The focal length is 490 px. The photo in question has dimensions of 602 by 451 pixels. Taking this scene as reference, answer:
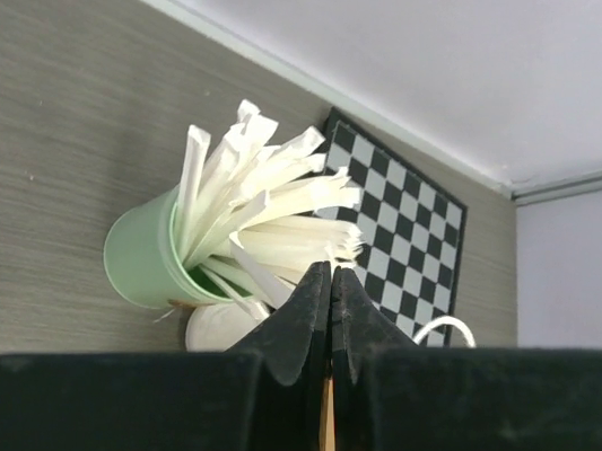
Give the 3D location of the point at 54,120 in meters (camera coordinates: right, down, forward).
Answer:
(-0.228, -0.098, 0.468)

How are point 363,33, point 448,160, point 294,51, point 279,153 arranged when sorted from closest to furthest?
point 279,153
point 363,33
point 294,51
point 448,160

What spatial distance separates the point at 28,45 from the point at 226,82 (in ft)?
0.673

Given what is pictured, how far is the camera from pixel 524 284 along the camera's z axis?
3.064 ft

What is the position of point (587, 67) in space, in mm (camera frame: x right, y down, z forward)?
(368, -204, 593)

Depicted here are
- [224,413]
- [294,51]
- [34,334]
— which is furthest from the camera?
[294,51]

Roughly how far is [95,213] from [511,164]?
2.331ft

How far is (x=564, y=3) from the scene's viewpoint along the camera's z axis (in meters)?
0.502

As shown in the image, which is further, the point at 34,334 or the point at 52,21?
the point at 52,21

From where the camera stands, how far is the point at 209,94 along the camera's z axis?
0.573 metres

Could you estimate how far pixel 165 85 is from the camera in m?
0.542

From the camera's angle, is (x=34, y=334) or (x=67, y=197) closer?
(x=34, y=334)

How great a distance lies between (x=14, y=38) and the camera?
0.458 metres

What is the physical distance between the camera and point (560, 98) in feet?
2.174

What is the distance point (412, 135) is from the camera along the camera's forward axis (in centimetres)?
79.1

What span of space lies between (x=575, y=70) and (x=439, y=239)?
1.002ft

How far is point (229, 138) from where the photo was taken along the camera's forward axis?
1.068 feet

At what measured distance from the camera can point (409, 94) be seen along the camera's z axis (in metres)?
0.702

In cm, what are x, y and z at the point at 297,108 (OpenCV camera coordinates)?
(-0.4, -15.5, 64.9)

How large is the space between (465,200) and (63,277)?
65.4 cm

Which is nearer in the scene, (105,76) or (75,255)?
(75,255)

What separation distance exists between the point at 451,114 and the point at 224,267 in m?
0.501

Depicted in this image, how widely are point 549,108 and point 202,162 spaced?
1.902 ft
